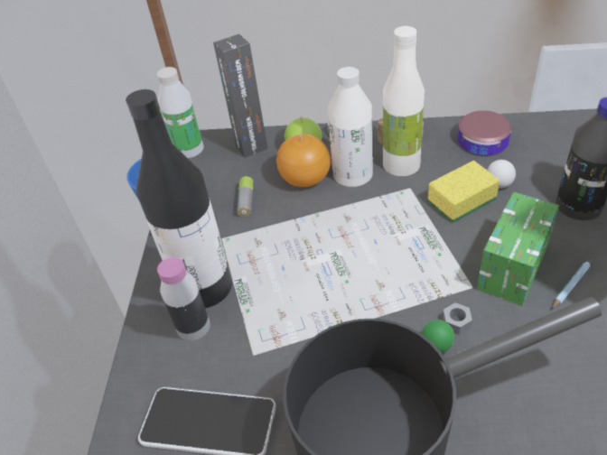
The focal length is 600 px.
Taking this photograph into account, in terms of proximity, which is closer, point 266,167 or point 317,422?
point 317,422

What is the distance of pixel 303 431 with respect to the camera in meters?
0.665

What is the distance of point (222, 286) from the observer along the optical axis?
2.616ft

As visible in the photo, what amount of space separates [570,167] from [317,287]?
1.264 ft

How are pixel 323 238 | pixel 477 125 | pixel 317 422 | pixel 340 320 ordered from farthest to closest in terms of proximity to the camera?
pixel 477 125
pixel 323 238
pixel 340 320
pixel 317 422

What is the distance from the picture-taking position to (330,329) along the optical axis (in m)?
0.647

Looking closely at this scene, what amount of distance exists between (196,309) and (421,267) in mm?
303

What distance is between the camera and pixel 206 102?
2561mm

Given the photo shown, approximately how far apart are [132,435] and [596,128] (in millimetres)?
677

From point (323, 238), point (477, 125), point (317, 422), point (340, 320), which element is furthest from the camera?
point (477, 125)

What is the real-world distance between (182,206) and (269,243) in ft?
0.720

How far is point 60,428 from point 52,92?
6.334 feet

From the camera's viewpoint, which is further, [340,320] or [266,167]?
[266,167]

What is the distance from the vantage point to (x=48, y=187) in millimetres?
1171

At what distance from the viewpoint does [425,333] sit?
0.704 m

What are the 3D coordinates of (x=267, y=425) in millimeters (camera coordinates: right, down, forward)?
(-39, 218, 670)

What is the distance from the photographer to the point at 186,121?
38.79 inches

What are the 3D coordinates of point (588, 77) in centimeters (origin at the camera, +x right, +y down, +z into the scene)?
(95.2, -50.3, 196.5)

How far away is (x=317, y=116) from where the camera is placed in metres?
2.422

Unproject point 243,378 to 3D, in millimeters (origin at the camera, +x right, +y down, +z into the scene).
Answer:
(-71, 180, 724)

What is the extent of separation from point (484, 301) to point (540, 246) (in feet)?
0.336

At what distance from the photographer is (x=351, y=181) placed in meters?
0.938
